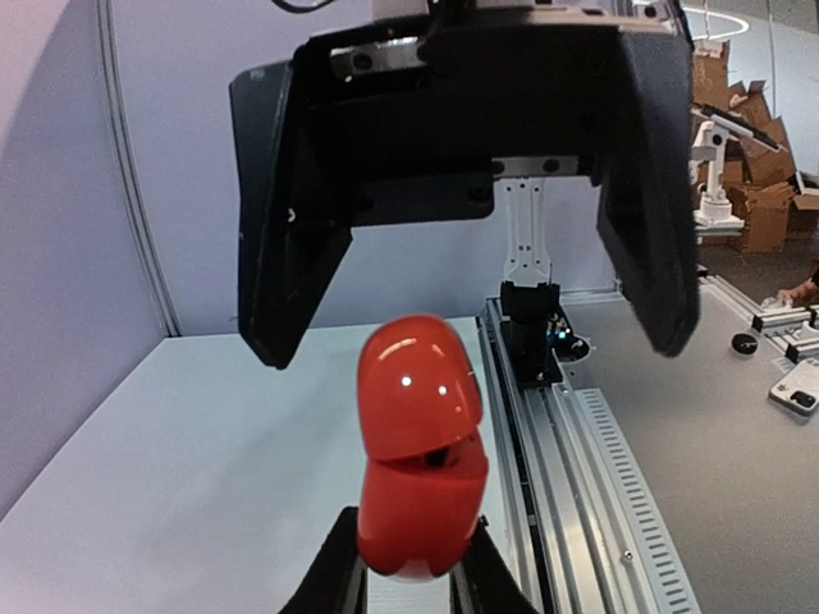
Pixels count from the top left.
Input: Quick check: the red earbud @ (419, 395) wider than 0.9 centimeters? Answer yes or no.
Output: yes
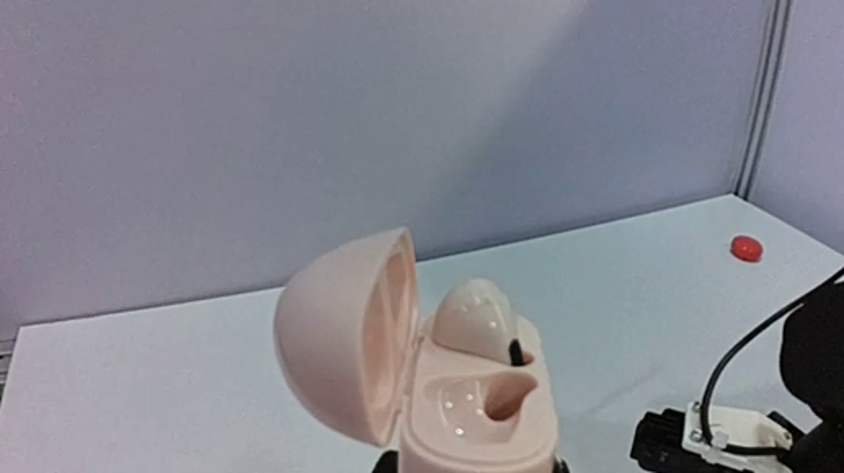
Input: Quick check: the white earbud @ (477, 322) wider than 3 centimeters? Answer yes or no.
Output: no
